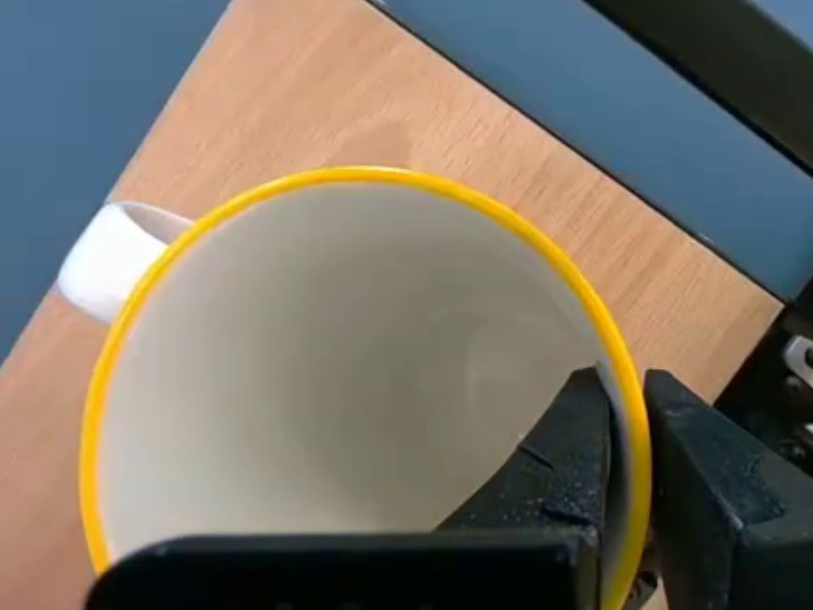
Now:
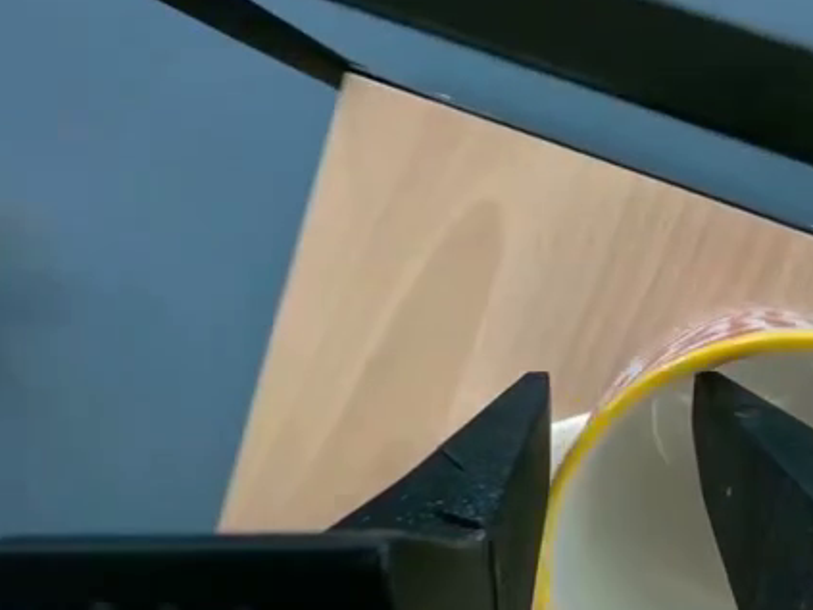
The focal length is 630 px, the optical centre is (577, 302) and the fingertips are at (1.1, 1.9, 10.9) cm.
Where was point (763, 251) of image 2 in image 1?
[655, 244]
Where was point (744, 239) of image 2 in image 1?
[641, 229]
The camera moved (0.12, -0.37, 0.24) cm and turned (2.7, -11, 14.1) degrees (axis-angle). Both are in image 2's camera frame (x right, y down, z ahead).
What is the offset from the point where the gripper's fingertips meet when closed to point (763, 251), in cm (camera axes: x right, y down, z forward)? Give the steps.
Match in image 1: (655, 244)
Lens distortion: small
Corrected for the turn = (655, 244) rotated by (-2.7, 11, -14.1) degrees = (767, 239)
Disparity in y = 239 - 251 = -12 px
Pixels from centre = 239 - 302 = -63 px
Depth = (focal length × move down - pixels from centre × move ahead) / disparity = (630 × (-0.37) - (-63) × 0.24) / (-12) = (-233.1 - (-15.12)) / (-12) = -217.98 / (-12) = 18.2 cm
Right of the camera = (x - centre x) × depth / focal length = (763 - 577) × 18.2 / 630 = 5.4 cm
Down from the camera = (y - centre y) × depth / focal length = (251 - 302) × 18.2 / 630 = -1.5 cm
Offset = (right, down, depth) - fingertips = (5.4, -1.5, 18.2) - (1.1, 1.9, 10.9) = (4.3, -3.4, 7.3) cm
If I closed now, would that point be between the fingertips? no
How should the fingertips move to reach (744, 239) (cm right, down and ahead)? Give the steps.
Match in image 1: (641, 229)
Lens distortion: small
Corrected for the turn = (641, 229) rotated by (-2.7, 11, -14.1) degrees = (748, 228)
Disparity in y = 228 - 239 = -11 px
Pixels from centre = 228 - 302 = -74 px
Depth = (focal length × move down - pixels from centre × move ahead) / disparity = (630 × (-0.37) - (-74) × 0.24) / (-11) = (-233.1 - (-17.76)) / (-11) = -215.34 / (-11) = 19.6 cm
Right of the camera = (x - centre x) × depth / focal length = (744 - 577) × 19.6 / 630 = 5.2 cm
Down from the camera = (y - centre y) × depth / focal length = (239 - 302) × 19.6 / 630 = -2.0 cm
Offset = (right, down, depth) - fingertips = (5.2, -2.0, 19.6) - (1.1, 1.9, 10.9) = (4.1, -3.9, 8.7) cm
If I closed now, would that point be between the fingertips? no
